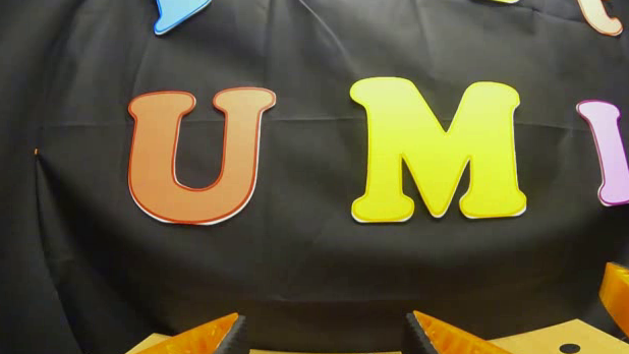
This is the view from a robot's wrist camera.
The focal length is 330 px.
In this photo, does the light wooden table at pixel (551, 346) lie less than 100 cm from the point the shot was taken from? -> Yes
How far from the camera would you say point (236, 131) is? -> Roughly 64.6 cm.
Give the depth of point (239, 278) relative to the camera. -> Looks like 60.6 cm.
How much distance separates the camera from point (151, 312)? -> That's 64.6 cm.
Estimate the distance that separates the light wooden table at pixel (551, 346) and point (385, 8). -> Close to 98.6 cm.
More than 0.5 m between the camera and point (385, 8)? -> Yes
